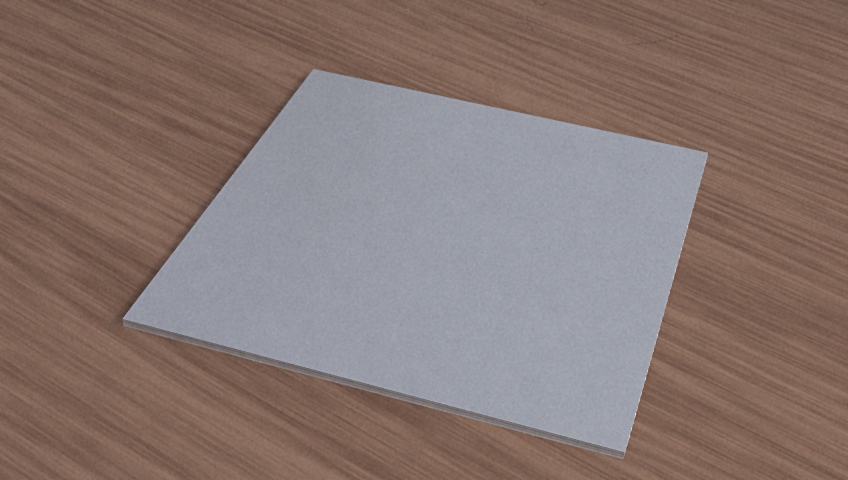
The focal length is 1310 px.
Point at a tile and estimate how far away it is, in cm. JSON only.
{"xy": [440, 258], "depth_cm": 28.4}
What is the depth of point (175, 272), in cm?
27.7
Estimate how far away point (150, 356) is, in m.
0.260
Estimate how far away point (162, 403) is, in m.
0.250
